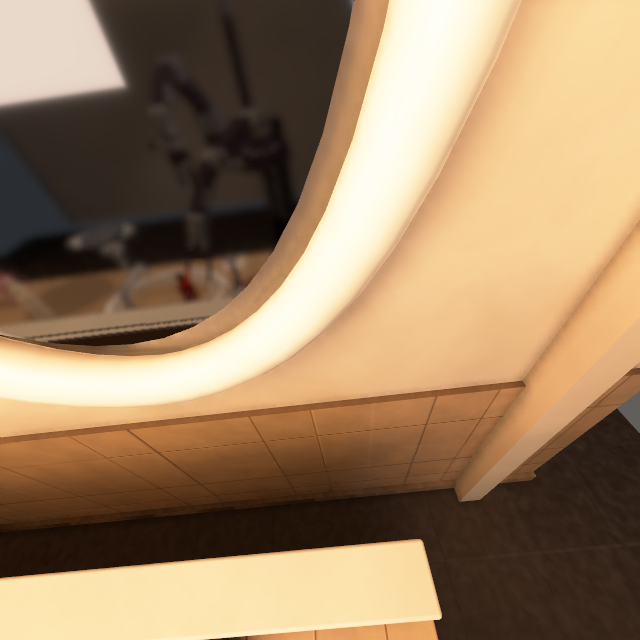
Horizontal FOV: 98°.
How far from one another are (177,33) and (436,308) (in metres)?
0.54

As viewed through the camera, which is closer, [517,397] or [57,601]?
[57,601]

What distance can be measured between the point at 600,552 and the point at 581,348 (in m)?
1.25

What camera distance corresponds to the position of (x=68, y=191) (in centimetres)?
30.2

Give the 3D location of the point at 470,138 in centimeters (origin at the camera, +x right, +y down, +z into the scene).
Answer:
(19.6, -23.6, 35.8)

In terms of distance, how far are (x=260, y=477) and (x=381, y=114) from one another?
4.227ft

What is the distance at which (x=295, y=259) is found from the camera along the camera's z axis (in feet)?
1.53

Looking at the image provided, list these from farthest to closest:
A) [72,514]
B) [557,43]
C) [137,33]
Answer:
[72,514] > [557,43] > [137,33]

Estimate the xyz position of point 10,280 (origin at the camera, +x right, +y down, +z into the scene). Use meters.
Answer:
(-0.420, -0.054, 0.373)

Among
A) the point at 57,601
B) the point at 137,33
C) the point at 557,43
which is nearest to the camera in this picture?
the point at 137,33

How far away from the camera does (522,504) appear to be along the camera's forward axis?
51.30 inches

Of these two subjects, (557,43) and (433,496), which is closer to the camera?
(557,43)

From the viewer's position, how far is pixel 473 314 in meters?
0.58

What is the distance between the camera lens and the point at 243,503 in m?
1.37

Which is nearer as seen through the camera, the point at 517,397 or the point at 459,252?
the point at 459,252

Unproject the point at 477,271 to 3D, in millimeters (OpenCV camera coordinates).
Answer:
(290, -89, 507)

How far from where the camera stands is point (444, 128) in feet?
0.79

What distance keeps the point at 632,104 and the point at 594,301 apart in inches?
13.59

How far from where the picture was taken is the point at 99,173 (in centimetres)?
29.1

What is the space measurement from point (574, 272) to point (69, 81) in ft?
2.51

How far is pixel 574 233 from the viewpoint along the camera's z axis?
46.4 cm

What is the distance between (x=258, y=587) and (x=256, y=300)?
1.417 feet

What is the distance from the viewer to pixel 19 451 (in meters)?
0.86
